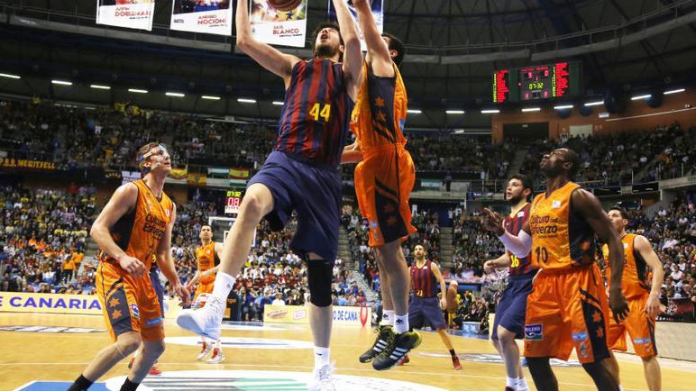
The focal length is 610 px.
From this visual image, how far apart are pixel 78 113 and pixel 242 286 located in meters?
20.6

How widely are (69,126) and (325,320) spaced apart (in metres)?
37.4

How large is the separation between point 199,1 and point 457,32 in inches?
855

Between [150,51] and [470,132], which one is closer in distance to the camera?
[150,51]

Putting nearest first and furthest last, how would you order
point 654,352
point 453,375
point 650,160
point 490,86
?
1. point 654,352
2. point 453,375
3. point 650,160
4. point 490,86

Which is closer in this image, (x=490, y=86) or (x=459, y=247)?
(x=459, y=247)

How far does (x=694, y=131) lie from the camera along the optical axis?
106ft

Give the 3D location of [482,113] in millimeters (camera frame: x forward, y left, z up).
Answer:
(43478, -9506, 5820)

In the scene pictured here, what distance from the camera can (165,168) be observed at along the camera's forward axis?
6176 millimetres

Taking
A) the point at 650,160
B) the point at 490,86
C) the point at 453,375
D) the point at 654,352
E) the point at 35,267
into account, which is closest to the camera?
the point at 654,352

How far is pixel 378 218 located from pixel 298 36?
1595 centimetres

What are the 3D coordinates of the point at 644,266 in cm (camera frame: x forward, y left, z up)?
(785, -376, -90)

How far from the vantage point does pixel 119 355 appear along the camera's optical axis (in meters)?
5.08

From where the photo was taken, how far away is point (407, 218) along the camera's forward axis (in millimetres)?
4665

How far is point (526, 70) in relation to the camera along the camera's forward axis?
32.6 m

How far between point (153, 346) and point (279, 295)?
19163 mm

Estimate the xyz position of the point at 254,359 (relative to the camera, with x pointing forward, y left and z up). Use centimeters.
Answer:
(1037, 160, -281)

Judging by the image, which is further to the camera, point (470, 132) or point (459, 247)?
point (470, 132)

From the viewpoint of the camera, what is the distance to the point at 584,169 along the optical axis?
1408 inches

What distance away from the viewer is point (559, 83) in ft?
104

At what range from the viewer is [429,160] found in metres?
40.3

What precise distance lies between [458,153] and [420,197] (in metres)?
4.58

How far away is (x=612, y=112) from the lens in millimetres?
37240
